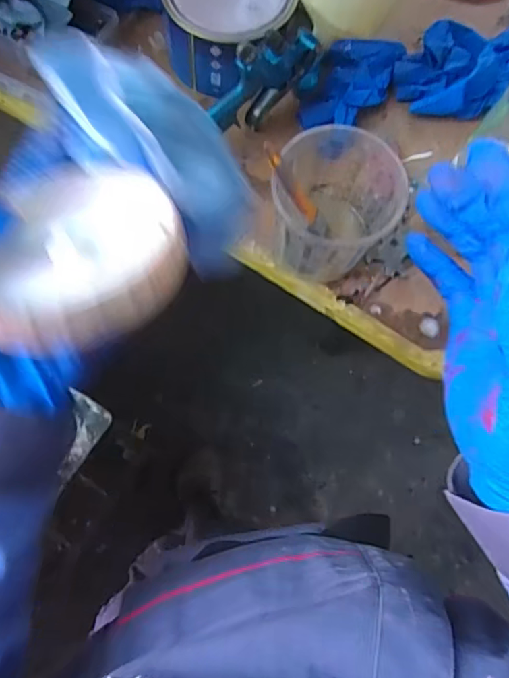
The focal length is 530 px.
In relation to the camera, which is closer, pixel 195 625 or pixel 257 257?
pixel 195 625

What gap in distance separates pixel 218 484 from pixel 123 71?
107.4cm

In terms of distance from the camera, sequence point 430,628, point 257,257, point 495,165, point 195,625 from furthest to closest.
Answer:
point 257,257, point 195,625, point 430,628, point 495,165

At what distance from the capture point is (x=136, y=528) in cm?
118.6

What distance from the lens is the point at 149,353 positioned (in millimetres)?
1199

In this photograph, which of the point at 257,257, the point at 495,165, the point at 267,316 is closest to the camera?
the point at 495,165

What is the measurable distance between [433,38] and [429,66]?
31 millimetres

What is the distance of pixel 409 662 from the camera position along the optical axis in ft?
0.853

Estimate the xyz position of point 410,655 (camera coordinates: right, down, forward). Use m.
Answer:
(0.074, 0.151, 0.262)

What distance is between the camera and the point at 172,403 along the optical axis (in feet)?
4.005

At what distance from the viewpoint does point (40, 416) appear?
25.8 centimetres

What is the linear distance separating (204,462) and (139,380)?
240mm

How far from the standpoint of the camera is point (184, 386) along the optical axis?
1225mm

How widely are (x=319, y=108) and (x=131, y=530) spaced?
0.971 metres

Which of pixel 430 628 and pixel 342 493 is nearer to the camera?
pixel 430 628

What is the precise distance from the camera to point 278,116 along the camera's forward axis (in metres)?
0.583

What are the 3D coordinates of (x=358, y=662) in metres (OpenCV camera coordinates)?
(0.048, 0.151, 0.256)

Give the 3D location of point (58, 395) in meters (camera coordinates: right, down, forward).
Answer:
(-0.096, 0.028, 0.258)

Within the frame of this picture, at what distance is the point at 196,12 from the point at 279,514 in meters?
1.053

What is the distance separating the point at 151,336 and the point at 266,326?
278 millimetres

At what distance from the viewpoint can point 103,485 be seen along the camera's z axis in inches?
41.15

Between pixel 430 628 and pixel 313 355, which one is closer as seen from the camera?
pixel 430 628

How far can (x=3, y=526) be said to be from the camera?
10.47 inches
